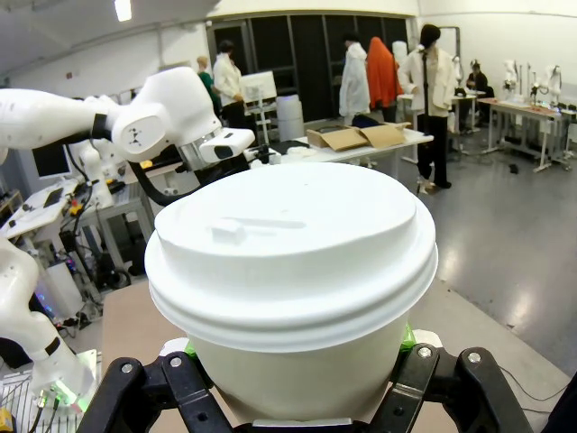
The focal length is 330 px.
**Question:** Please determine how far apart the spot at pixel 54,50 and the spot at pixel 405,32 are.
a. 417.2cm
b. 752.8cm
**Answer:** b

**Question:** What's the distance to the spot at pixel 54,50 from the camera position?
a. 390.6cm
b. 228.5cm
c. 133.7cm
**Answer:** a

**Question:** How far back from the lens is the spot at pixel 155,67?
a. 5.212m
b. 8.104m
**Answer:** a

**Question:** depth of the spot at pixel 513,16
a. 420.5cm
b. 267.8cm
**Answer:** a

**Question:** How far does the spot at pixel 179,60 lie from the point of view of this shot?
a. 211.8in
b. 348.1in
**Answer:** a

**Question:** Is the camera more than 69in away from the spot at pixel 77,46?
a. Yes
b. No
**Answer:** a

